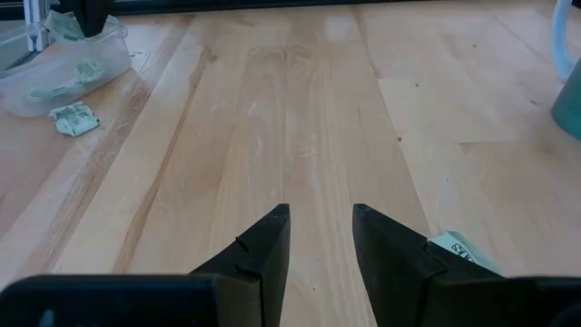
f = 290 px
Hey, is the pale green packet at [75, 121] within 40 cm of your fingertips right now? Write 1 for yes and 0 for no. 1
